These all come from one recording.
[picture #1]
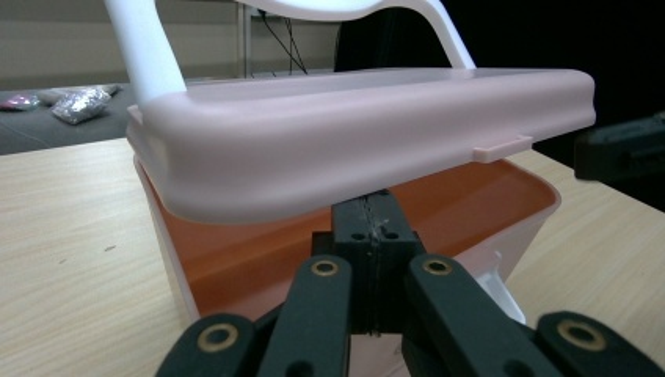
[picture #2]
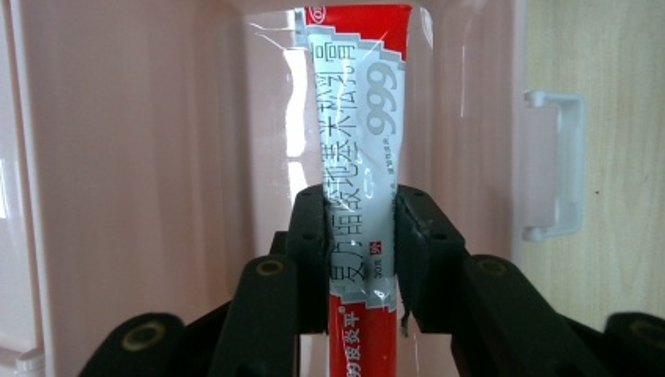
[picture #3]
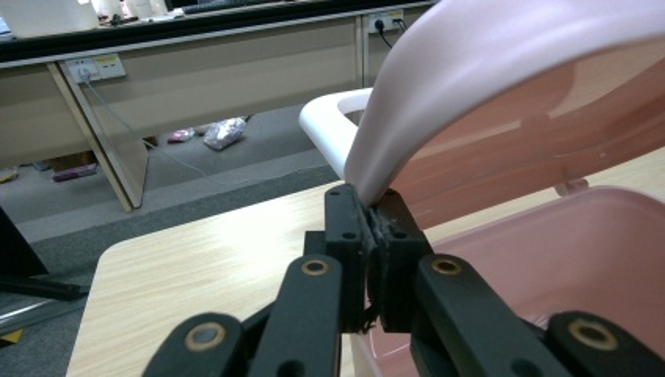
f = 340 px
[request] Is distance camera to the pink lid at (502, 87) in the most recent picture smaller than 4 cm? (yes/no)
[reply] No
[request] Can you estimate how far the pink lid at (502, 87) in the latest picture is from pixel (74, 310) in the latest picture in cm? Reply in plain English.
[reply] Taking depth into account, pixel (74, 310) in the latest picture and the pink lid at (502, 87) in the latest picture are 142.8 cm apart.
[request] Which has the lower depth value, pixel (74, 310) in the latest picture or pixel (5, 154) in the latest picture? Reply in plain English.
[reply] Between pixel (74, 310) in the latest picture and pixel (5, 154) in the latest picture, the one more in the foreground is pixel (74, 310) in the latest picture.
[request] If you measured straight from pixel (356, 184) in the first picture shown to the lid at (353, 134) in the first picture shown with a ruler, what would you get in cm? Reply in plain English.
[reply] As the crow flies, pixel (356, 184) in the first picture shown to the lid at (353, 134) in the first picture shown is 1.4 cm.
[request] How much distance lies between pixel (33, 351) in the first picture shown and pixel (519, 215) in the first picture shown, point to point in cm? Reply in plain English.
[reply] Taking depth into account, pixel (33, 351) in the first picture shown and pixel (519, 215) in the first picture shown are 32.5 cm apart.
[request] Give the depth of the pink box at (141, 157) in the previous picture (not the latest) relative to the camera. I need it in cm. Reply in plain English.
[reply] The pink box at (141, 157) in the previous picture (not the latest) has a depth from the camera of 16.4 cm.
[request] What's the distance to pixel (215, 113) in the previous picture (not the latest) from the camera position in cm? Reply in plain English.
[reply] Pixel (215, 113) in the previous picture (not the latest) has a depth from the camera of 23.0 cm.
